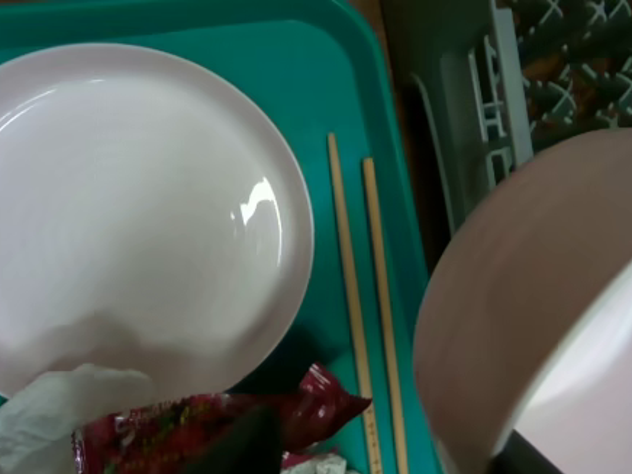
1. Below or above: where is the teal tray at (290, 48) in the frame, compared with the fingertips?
above
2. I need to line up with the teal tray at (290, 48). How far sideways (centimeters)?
4.7 centimeters left
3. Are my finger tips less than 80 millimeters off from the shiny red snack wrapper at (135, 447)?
no
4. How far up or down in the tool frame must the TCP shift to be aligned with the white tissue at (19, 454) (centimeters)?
10.1 centimeters down
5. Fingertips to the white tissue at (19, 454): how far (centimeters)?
about 20.7 centimeters
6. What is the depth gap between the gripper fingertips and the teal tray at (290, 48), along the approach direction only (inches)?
about 8.7 inches
